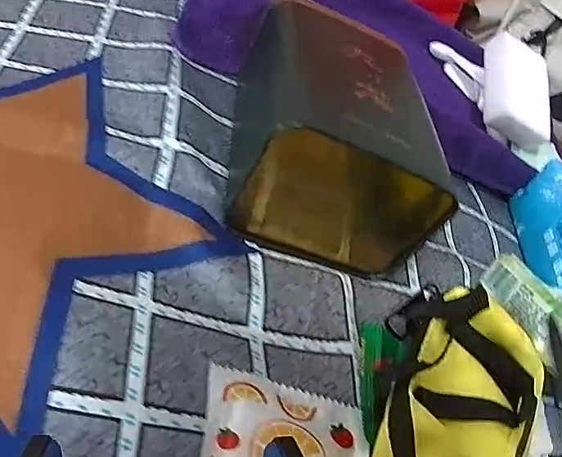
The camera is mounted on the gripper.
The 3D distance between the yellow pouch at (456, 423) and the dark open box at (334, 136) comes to 11 cm.
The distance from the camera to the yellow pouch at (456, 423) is 17 cm.
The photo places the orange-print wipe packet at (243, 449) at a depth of 15 cm.
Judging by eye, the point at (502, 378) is 20 cm from the camera.
